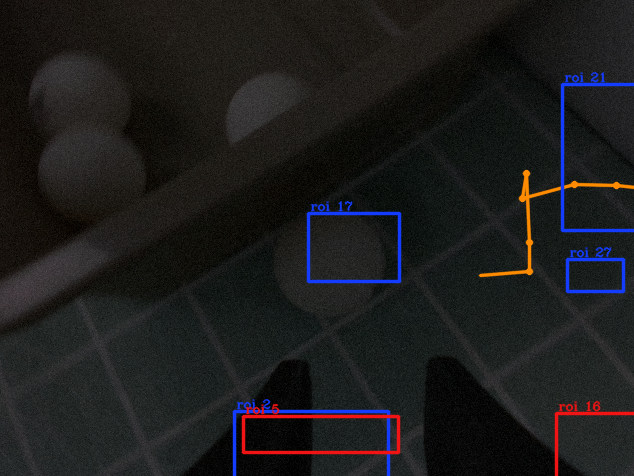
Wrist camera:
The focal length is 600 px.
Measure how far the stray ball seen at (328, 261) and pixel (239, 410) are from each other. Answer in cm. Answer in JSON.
{"result_cm": 7.0}
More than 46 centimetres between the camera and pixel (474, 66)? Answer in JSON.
{"result": false}
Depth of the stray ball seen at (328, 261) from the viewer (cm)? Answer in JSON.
{"result_cm": 21.0}
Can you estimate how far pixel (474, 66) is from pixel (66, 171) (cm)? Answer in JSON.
{"result_cm": 18.0}
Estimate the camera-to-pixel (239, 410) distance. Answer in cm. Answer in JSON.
{"result_cm": 23.1}
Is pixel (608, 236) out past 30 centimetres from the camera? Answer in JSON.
{"result": false}
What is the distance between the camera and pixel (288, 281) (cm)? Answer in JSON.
{"result_cm": 21.7}
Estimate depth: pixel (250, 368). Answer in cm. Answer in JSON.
{"result_cm": 23.7}
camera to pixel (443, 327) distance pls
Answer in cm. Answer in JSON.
{"result_cm": 22.8}
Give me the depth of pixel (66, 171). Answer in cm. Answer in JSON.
{"result_cm": 24.1}
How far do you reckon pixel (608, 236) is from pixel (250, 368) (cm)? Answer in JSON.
{"result_cm": 15.0}
